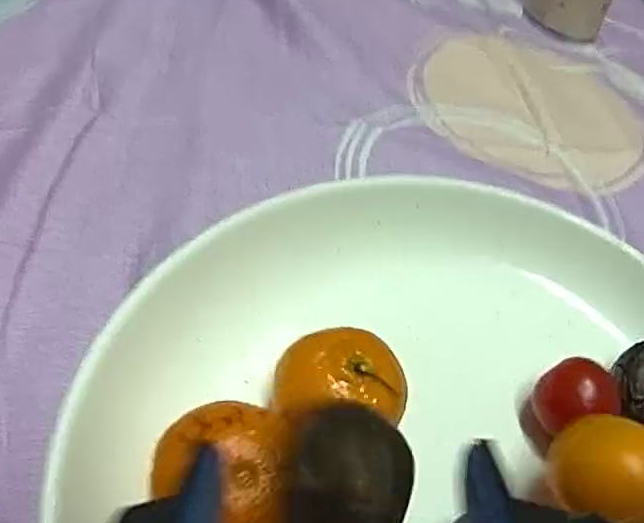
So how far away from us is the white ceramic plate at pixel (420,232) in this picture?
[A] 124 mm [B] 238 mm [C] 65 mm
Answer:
[B]
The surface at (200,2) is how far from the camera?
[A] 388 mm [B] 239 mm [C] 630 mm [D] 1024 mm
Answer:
[A]
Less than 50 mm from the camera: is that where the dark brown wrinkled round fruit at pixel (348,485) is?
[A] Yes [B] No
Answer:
[B]
